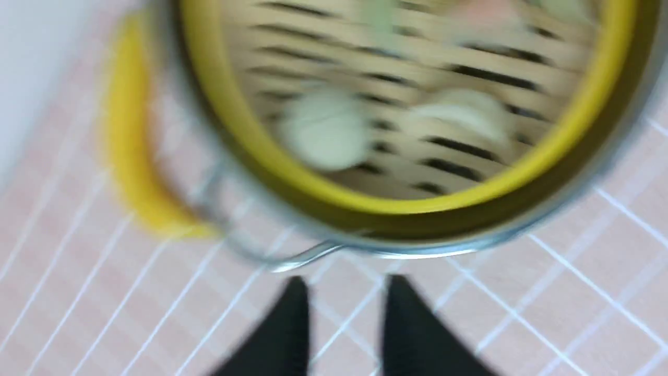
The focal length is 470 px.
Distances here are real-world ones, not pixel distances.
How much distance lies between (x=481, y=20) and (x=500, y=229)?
104 millimetres

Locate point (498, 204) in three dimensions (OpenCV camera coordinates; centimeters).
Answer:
(8.1, 0.6, 23.5)

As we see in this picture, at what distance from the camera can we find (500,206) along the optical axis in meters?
0.234

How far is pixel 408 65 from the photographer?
258 millimetres

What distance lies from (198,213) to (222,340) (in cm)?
29.4

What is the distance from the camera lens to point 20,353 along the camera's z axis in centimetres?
44.8

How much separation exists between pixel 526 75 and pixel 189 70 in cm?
18.2

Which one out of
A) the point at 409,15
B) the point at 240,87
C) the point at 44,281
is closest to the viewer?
the point at 409,15

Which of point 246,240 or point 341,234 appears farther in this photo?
point 246,240

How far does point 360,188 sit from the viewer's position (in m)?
0.267

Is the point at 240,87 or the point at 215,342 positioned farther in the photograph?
the point at 240,87

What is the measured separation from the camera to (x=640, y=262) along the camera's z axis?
0.941 ft

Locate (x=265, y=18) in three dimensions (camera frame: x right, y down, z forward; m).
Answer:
(-0.041, -0.103, 0.276)

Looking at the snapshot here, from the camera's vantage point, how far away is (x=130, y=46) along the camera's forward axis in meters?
0.319

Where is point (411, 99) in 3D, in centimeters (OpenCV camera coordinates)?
(4.2, -5.2, 26.2)

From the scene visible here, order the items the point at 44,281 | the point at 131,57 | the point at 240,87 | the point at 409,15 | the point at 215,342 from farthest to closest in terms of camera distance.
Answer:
the point at 44,281
the point at 131,57
the point at 240,87
the point at 409,15
the point at 215,342

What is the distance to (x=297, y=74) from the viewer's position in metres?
0.277

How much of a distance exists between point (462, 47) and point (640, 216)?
151 mm

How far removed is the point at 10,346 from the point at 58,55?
285 mm

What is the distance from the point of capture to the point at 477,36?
242 millimetres

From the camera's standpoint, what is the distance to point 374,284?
33.5cm

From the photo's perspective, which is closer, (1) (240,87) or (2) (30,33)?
(1) (240,87)

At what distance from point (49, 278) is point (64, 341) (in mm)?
60
